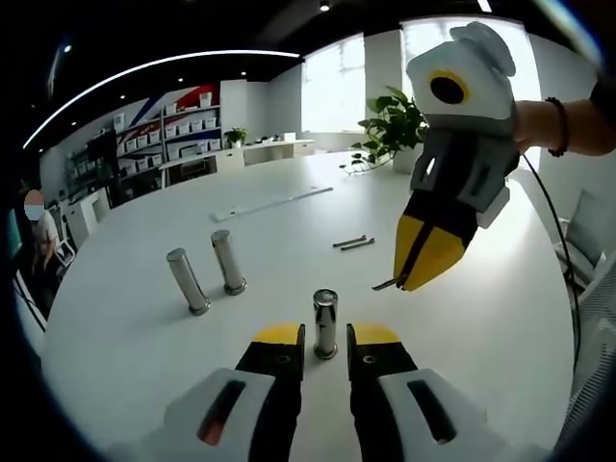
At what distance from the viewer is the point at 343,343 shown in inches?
5.81

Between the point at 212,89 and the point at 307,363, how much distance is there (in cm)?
593.0

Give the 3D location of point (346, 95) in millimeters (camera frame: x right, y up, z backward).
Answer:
(404, 2373, -2887)

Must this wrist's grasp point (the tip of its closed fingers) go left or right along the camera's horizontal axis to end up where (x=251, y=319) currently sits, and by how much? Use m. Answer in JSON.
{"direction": "left", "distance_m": 0.068}

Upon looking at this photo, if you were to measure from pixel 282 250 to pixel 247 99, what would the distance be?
572.7 cm

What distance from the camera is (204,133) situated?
393.2cm

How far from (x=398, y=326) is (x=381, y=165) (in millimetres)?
767

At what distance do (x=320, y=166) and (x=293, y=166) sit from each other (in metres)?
0.122

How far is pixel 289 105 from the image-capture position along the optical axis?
4100 mm

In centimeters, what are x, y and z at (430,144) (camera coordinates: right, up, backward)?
(8.6, 7.2, -13.5)

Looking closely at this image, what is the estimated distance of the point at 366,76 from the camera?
228.3 centimetres

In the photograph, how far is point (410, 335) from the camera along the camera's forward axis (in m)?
0.148

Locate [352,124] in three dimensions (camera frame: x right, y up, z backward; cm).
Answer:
(50.5, 182.8, -301.4)

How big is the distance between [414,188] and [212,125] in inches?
213.00

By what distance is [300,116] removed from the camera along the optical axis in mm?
3947

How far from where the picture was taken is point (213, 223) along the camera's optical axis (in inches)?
13.62

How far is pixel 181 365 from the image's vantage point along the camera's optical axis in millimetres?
112

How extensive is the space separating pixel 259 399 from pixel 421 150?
0.801 metres

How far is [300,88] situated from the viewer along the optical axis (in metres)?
3.631

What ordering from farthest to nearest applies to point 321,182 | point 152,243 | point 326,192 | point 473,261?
1. point 321,182
2. point 326,192
3. point 152,243
4. point 473,261

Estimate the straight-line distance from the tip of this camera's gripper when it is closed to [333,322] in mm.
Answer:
6

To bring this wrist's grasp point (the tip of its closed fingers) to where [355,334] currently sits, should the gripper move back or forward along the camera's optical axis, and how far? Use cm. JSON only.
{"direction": "back", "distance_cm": 2.5}

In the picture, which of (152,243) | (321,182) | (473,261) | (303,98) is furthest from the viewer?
(303,98)

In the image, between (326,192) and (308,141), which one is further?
(308,141)

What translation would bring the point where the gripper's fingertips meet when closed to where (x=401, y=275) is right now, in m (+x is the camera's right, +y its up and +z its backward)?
(0.049, 0.032, -0.011)

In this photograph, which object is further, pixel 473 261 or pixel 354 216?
pixel 354 216

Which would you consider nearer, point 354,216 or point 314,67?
point 354,216
